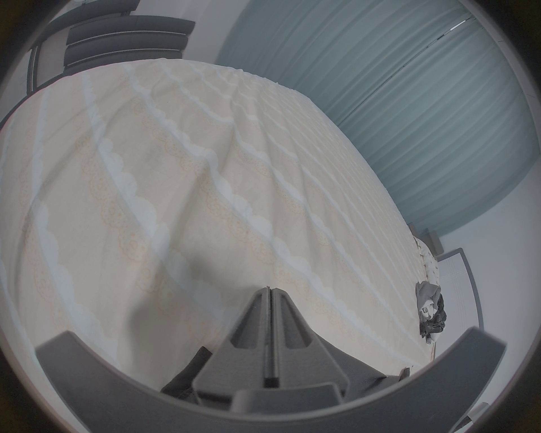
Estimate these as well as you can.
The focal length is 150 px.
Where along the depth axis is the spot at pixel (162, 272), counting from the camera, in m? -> 0.078 metres.
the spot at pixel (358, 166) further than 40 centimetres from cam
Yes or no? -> Yes.
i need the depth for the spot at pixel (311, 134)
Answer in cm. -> 37.7 centimetres.
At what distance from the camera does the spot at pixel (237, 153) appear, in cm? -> 16.8 centimetres.
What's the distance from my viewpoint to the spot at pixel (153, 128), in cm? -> 11.9 centimetres.
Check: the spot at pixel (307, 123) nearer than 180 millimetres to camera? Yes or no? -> No.
